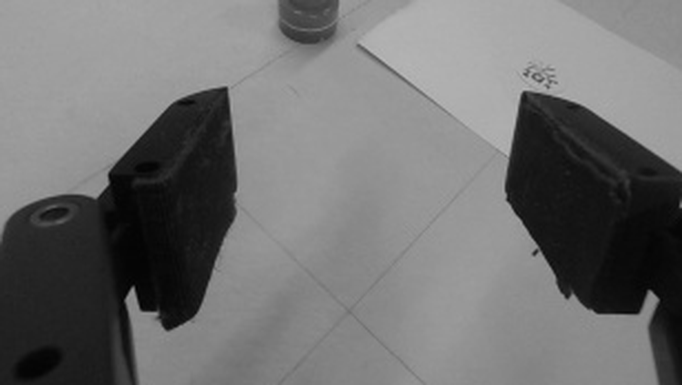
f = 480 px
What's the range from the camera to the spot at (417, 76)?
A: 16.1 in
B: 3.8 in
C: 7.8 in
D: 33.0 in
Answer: C
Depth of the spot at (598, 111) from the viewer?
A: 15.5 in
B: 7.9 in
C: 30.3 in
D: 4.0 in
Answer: B
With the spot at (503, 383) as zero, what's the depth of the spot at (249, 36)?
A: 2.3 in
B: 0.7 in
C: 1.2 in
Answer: A
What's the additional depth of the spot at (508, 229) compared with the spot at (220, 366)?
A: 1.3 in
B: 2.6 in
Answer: A
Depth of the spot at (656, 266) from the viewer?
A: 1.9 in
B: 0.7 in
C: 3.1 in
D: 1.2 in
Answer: C
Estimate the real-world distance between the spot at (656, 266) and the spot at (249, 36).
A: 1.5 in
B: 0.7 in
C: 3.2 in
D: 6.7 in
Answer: D
